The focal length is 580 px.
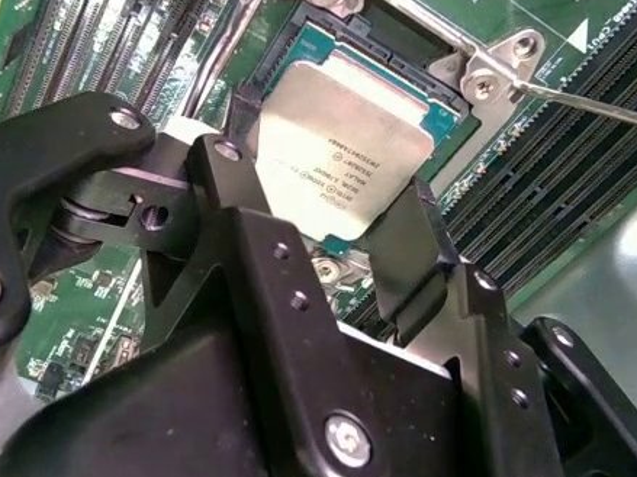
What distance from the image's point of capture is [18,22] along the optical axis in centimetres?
11.3

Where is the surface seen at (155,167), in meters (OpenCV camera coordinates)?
(-0.031, -0.013, 0.106)

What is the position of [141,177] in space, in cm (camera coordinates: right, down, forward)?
(-3.2, -1.1, 10.0)

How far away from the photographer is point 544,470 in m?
0.080

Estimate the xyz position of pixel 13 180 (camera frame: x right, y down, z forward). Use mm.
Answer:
(-42, -8, 76)

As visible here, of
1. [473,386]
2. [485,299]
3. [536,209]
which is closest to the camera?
[473,386]

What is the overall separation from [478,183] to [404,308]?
5.2cm

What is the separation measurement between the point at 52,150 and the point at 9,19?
1.64 inches

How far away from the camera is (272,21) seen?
133 millimetres

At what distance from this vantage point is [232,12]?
13.1cm

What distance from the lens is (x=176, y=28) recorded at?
0.132 m

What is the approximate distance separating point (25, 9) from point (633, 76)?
0.145m

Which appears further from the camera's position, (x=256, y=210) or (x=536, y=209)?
(x=536, y=209)

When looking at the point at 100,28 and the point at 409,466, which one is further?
the point at 100,28

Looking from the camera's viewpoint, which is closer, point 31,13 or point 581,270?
point 31,13

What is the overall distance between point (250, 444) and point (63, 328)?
0.504ft

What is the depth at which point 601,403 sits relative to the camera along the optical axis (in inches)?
4.23

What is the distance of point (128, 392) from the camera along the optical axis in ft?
0.201

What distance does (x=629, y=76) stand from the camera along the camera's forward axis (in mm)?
146

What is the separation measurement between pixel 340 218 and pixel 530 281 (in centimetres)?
7.1

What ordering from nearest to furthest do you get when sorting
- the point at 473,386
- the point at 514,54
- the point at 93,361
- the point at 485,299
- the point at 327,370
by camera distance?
1. the point at 327,370
2. the point at 473,386
3. the point at 485,299
4. the point at 514,54
5. the point at 93,361

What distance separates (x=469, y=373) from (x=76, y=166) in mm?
71

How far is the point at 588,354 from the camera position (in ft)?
0.393
